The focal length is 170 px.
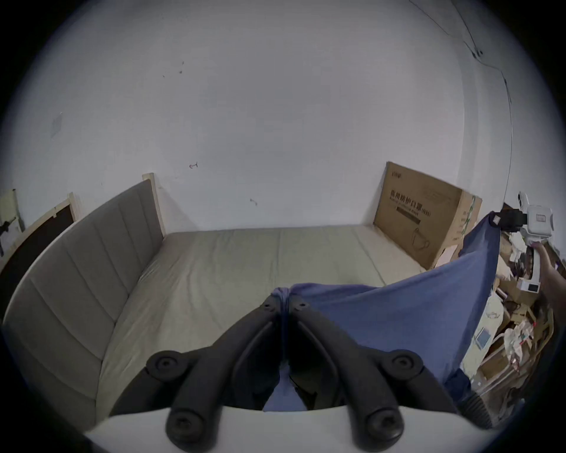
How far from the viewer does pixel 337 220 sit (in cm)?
113.5

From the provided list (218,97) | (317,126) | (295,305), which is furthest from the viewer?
(317,126)

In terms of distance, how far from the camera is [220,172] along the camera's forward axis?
83.6 cm

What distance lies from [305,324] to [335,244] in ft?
2.904

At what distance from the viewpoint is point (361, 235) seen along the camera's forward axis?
1.024 metres

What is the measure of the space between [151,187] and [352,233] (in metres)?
1.241

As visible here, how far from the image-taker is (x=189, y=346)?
356mm

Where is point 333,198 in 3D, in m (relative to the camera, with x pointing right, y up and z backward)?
(0.329, 0.190, -1.049)

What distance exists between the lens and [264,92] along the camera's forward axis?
26.65 inches

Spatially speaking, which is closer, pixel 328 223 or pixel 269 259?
pixel 269 259

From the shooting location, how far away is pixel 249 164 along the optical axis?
33.48 inches

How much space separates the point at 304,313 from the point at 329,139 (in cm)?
99.3

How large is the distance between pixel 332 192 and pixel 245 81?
2.737ft

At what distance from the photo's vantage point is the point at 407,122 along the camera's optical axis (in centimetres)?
86.2

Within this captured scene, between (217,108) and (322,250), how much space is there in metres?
0.919

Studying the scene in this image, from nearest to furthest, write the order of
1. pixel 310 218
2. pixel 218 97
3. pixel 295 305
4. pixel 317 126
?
pixel 295 305 → pixel 218 97 → pixel 317 126 → pixel 310 218

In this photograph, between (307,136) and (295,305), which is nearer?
(295,305)

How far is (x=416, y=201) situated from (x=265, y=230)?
0.956 metres

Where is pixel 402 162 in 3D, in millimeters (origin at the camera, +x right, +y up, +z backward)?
(922, 501, -1018)

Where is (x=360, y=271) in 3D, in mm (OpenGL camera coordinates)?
(360, -207, -714)

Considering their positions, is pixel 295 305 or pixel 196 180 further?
pixel 196 180

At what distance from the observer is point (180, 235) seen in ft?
2.898

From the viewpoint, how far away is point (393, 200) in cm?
100.6
